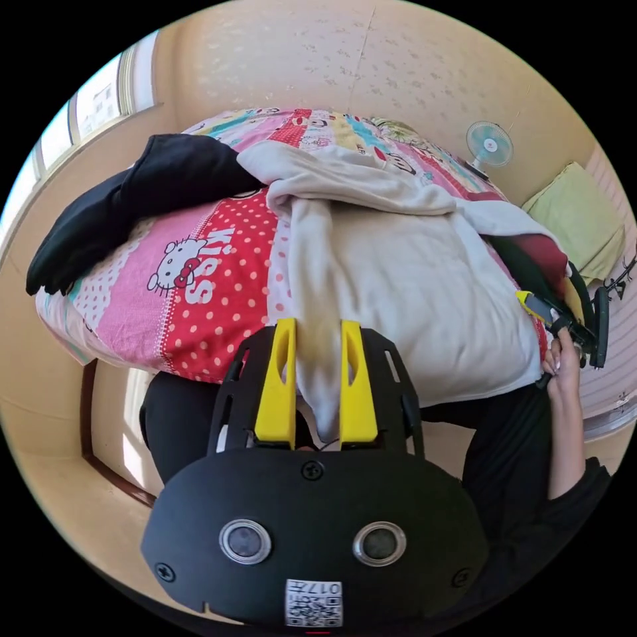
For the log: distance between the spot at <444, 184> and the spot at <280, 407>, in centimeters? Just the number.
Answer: 76.3
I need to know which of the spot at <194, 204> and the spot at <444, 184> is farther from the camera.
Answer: spot at <444, 184>
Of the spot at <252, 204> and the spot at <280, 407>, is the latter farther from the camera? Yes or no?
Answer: no
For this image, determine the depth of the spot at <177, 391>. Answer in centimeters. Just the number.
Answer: 16.2
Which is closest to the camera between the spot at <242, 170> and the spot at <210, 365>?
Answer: spot at <210, 365>
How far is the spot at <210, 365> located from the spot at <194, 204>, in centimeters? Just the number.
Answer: 26.7
